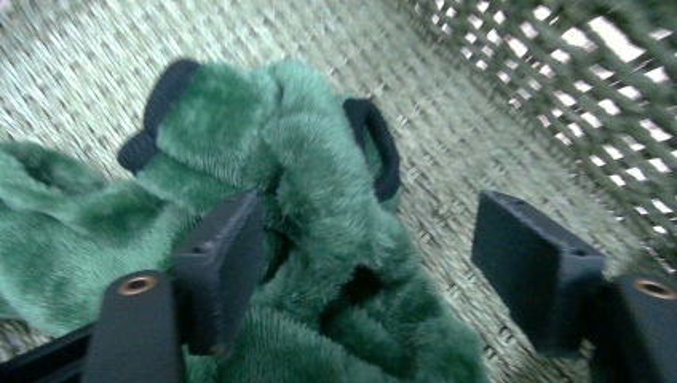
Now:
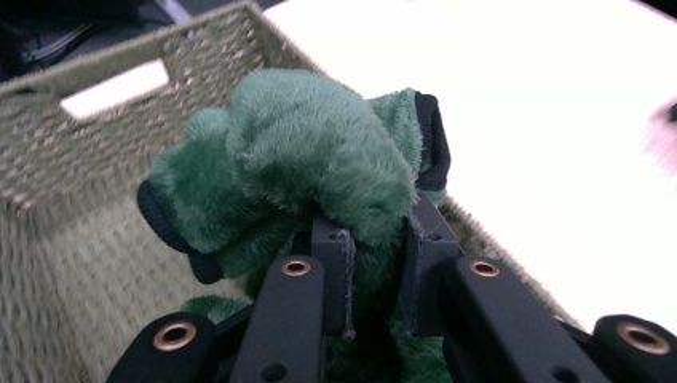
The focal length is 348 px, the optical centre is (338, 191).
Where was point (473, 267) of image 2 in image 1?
on the gripper
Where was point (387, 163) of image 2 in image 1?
moved
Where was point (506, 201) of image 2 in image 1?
out of view
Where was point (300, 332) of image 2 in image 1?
on the gripper
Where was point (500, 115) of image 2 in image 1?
out of view
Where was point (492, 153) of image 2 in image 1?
out of view
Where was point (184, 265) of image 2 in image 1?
[132, 135]
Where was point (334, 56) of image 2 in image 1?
out of view
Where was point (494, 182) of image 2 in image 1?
out of view
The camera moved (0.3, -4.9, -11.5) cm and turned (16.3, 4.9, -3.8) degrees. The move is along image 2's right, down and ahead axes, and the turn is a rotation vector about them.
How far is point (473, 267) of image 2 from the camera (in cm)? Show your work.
In image 1: it moves with the camera, so can't triangulate
Depth by eye ≈ 7.2 cm
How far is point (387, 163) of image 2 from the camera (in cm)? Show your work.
In image 1: it moved, so can't triangulate
Depth by eye ≈ 8.5 cm
